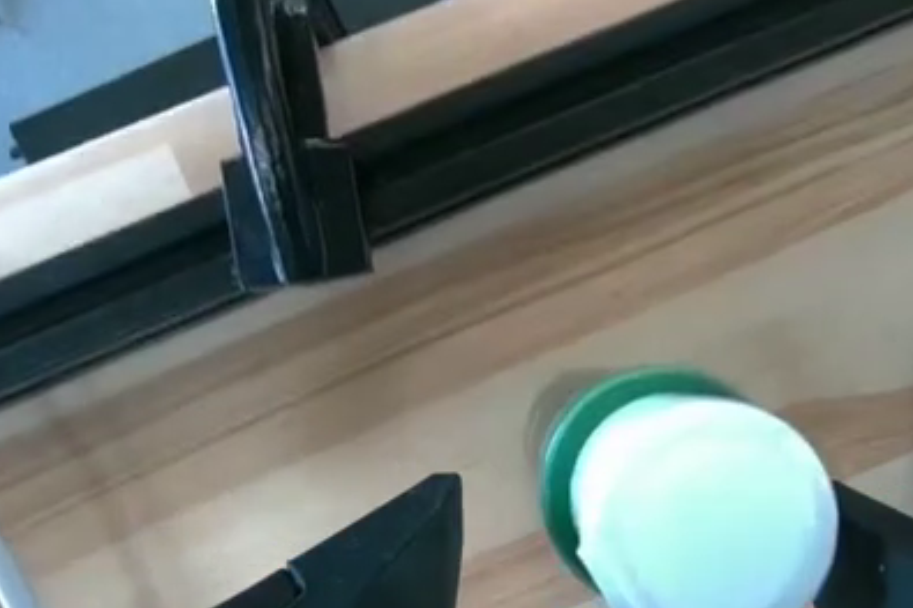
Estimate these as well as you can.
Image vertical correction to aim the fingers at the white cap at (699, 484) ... up
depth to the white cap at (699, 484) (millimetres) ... 73
